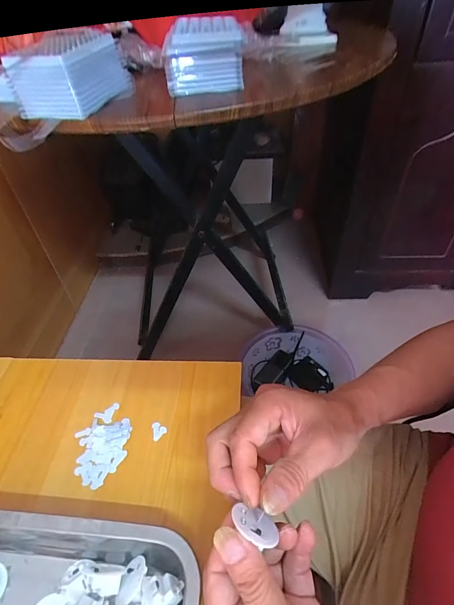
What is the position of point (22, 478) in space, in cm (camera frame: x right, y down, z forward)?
(-20.1, 17.3, 33.9)

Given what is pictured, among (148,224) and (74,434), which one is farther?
(148,224)

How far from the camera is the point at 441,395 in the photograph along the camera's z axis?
1.119ft

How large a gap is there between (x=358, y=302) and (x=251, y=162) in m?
0.691

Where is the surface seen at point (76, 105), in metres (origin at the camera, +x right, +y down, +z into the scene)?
(-0.175, -0.228, 0.401)

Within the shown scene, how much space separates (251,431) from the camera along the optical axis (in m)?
0.243

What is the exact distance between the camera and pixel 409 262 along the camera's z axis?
1078mm

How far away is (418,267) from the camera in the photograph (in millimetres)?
1097

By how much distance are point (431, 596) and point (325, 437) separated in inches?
5.58

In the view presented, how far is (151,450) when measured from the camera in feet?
1.155

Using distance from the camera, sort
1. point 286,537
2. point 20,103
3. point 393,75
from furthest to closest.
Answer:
point 393,75 → point 20,103 → point 286,537

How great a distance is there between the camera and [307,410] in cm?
25.7

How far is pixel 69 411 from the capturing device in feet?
1.267

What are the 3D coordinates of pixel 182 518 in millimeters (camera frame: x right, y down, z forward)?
(-40, 194, 309)

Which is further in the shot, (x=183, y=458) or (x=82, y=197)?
(x=82, y=197)

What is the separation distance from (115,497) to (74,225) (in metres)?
1.038

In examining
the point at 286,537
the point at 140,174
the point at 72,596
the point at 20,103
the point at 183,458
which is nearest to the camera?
the point at 286,537

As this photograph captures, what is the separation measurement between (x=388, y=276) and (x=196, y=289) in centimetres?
63.9

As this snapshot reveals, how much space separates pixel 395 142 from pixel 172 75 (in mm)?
595

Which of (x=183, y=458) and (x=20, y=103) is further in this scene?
(x=20, y=103)

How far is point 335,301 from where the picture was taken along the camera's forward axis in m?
1.185

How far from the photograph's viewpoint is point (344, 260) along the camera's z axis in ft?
3.698

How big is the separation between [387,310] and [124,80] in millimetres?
1026
